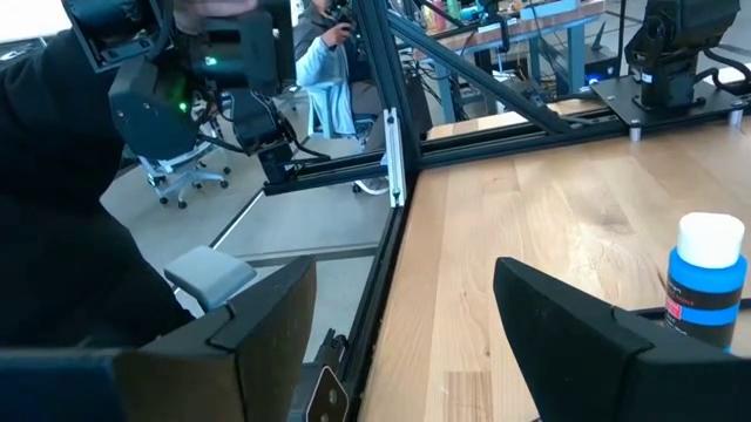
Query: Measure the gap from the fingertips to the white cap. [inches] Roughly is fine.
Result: 8 in
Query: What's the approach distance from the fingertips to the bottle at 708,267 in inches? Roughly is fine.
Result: 4 in
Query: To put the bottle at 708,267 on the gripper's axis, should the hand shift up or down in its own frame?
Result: down
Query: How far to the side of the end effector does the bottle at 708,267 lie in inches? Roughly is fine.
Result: 7 in right
